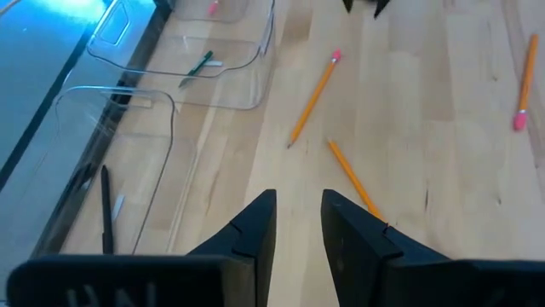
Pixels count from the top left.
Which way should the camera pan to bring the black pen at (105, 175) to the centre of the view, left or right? left
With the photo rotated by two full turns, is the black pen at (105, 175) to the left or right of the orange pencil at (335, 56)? left
